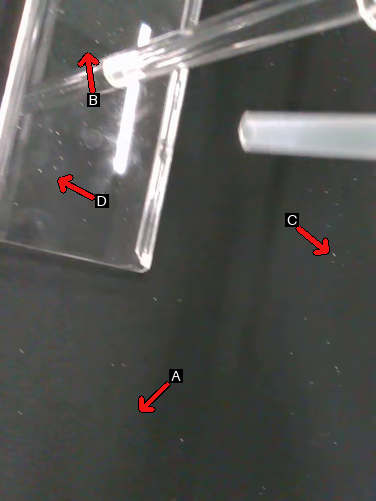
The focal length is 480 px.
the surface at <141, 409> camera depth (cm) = 29
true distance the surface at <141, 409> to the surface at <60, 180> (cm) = 14
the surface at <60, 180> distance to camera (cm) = 24
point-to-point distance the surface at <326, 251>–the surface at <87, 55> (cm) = 26
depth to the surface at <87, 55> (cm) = 24
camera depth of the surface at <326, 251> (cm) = 42
